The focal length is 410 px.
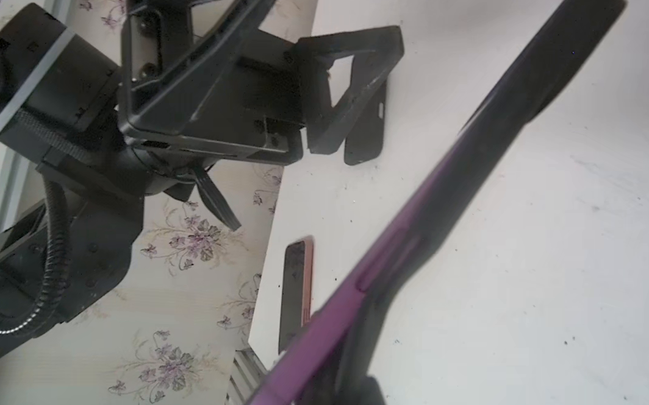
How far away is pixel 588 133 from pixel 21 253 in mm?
361

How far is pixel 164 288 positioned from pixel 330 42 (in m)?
0.618

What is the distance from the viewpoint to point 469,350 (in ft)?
1.063

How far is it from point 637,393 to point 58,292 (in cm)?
33.3

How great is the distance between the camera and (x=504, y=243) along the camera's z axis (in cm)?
30.8

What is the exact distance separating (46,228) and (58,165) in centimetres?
3.5

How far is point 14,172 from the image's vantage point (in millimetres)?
594

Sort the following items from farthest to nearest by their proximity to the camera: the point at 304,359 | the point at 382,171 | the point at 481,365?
the point at 382,171, the point at 481,365, the point at 304,359

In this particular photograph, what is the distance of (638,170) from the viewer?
23.3 cm

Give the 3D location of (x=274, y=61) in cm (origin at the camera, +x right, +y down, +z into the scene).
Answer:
(-2.8, -7.7, 23.3)

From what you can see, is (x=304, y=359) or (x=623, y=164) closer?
(x=304, y=359)

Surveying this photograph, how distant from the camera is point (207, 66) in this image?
0.514 feet

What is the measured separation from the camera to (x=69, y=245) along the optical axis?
25.3cm

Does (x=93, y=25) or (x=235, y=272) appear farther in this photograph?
(x=235, y=272)

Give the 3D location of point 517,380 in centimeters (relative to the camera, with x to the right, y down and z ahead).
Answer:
(13.1, 11.1, 28.5)

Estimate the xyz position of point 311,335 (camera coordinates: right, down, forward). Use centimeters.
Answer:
(-0.2, 2.7, 9.5)

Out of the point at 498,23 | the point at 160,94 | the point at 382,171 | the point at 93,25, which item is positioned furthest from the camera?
the point at 93,25

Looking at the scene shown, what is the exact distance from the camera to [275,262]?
696mm

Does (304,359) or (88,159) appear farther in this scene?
(88,159)

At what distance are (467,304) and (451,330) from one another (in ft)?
0.086

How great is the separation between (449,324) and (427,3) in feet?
1.042

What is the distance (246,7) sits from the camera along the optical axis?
0.144 meters

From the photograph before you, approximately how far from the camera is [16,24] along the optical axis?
8.48 inches
